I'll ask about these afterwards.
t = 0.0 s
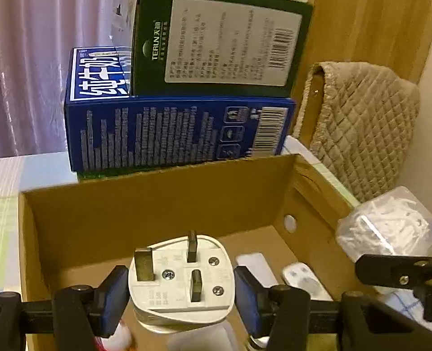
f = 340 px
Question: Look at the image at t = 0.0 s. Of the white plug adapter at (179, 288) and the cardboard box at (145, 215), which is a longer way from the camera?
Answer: the cardboard box

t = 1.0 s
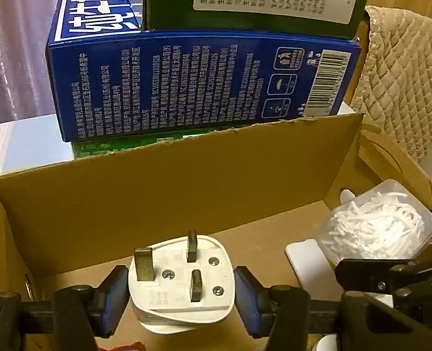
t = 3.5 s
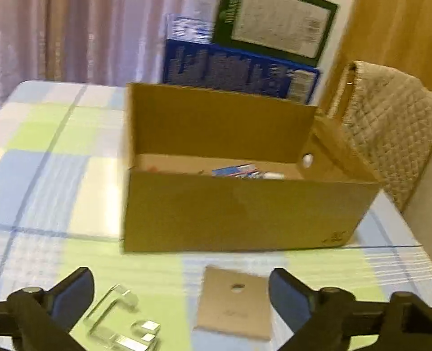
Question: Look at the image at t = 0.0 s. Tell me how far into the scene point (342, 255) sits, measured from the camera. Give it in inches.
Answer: 14.7 in

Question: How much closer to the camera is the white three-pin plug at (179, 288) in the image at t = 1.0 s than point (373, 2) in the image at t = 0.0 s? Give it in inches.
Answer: 19.4 in

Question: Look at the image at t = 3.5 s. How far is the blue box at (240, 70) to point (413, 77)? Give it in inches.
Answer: 23.7 in

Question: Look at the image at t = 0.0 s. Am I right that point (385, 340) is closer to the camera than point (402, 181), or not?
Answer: yep

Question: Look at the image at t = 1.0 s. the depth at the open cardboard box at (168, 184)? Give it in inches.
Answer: 10.0 in

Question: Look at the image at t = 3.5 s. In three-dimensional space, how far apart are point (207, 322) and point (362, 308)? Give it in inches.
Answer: 11.0 in

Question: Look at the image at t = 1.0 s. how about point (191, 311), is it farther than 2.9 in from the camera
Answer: yep

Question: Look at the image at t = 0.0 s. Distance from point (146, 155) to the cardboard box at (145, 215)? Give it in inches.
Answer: 2.8 in

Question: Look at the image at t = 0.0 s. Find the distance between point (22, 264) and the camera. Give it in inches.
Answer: 8.6 in

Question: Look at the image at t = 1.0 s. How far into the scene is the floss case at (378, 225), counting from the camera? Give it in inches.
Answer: 7.5 in

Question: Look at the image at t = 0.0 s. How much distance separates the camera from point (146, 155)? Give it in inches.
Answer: 15.3 in

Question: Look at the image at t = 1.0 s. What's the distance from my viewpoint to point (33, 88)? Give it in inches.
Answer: 45.8 in

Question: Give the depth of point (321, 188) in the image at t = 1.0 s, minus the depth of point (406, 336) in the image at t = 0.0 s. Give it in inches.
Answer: 12.0 in

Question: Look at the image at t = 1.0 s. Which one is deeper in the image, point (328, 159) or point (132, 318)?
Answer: point (328, 159)

